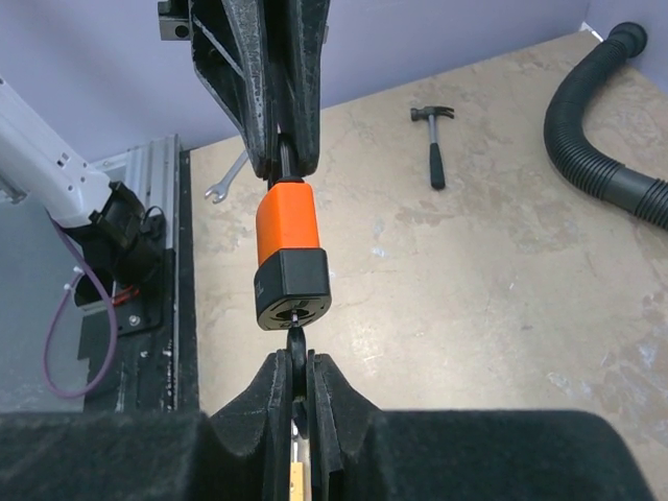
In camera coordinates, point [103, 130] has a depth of 76.7 cm.
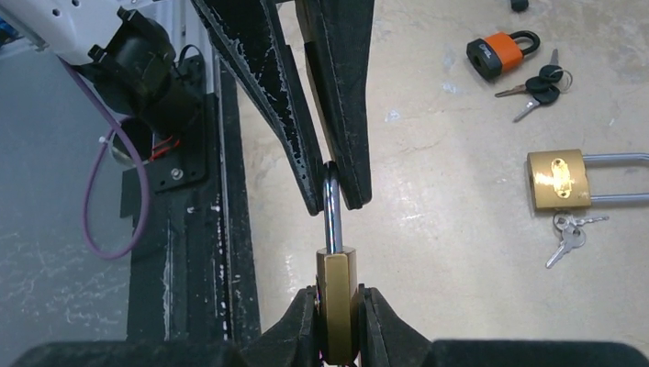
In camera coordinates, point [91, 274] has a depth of 46.1 cm.
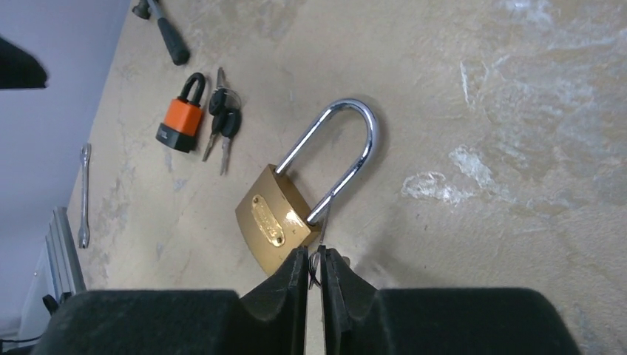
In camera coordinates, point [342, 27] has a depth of 19.9 cm.
